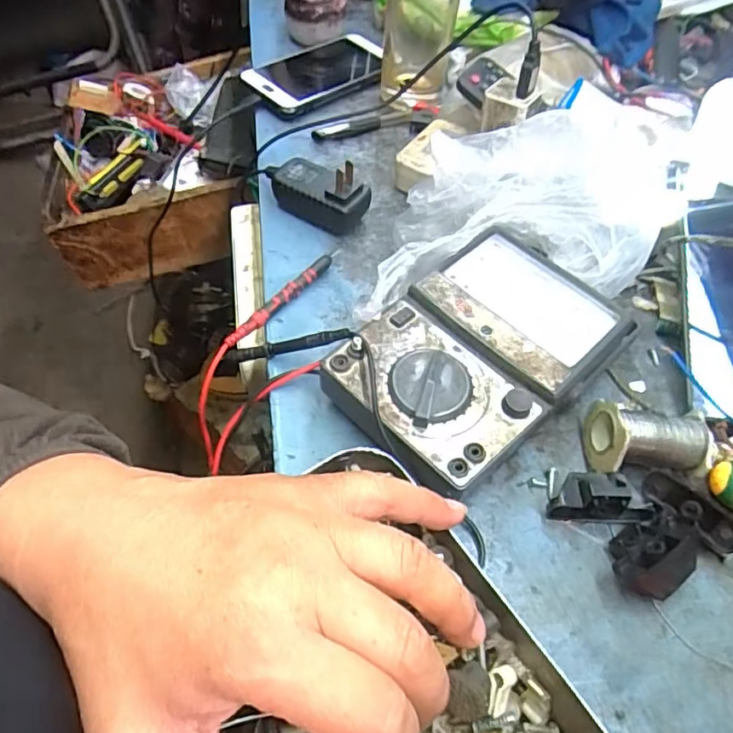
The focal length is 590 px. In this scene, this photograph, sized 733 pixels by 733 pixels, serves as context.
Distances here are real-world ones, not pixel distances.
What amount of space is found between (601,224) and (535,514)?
0.576ft

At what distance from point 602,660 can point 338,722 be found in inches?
6.76

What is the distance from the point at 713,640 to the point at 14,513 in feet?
1.080

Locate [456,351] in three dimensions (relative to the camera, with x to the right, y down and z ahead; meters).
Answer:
(0.054, -0.009, 0.351)

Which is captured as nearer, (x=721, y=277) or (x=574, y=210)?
(x=574, y=210)

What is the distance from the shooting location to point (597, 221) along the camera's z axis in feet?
1.155

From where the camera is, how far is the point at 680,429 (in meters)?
0.338

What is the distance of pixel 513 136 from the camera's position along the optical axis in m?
0.348

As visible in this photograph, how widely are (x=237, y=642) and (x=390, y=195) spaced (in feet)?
1.314

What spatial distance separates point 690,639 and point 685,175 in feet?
1.036

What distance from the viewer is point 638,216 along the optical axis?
0.410 metres

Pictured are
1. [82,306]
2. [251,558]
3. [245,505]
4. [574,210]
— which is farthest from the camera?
[82,306]

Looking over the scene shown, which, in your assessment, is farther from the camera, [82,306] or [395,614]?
[82,306]

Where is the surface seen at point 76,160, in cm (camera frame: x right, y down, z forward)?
(-37.5, -26.6, 76.1)

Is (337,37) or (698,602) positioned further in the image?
(337,37)

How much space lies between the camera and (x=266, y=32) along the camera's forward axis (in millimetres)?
685

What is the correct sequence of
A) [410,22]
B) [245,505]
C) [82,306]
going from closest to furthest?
[245,505], [410,22], [82,306]

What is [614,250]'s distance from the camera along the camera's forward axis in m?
0.361

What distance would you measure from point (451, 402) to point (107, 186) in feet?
1.993

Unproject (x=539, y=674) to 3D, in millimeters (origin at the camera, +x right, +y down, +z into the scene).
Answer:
(72, 128, 245)

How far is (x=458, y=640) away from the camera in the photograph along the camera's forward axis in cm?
22.5

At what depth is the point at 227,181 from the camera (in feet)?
2.151

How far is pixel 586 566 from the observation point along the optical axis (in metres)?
0.319
